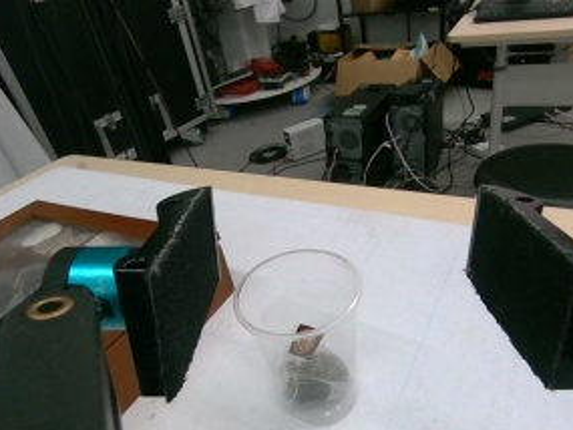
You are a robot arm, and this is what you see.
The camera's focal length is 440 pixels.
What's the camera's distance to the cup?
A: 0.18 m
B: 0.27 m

B

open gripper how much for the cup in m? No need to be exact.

0.06 m

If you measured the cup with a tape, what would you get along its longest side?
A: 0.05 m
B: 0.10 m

B

